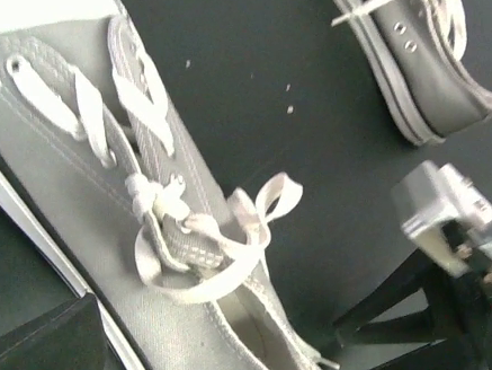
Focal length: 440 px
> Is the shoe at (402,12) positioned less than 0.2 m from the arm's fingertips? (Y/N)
N.
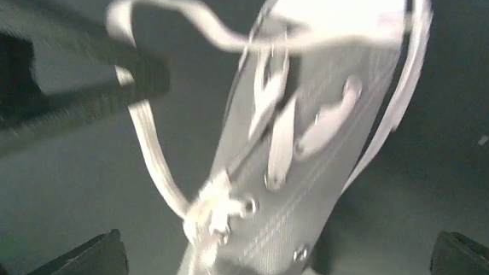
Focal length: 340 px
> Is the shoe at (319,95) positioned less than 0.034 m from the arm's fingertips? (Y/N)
N.
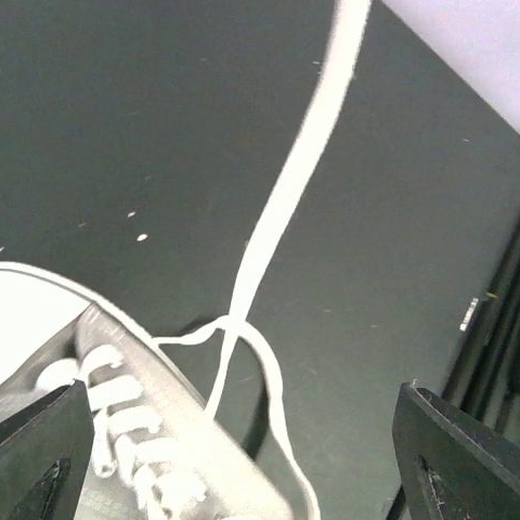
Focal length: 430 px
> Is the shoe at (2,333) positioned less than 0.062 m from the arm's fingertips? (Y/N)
N.
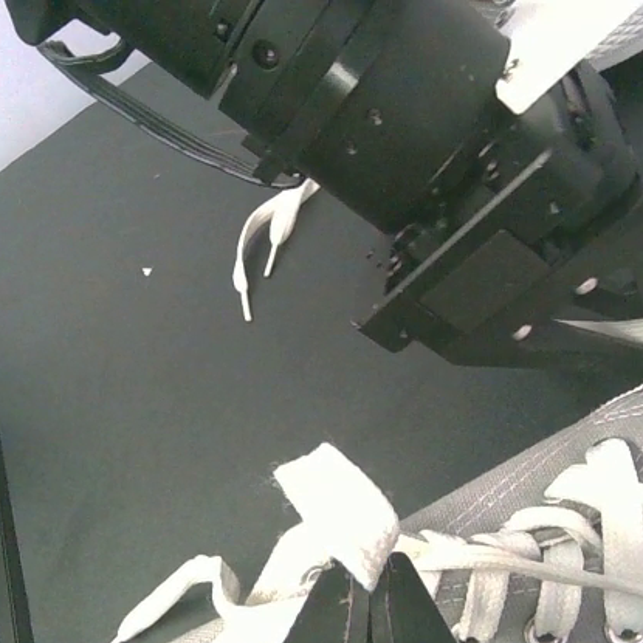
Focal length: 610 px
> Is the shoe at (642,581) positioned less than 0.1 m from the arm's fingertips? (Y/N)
Y.
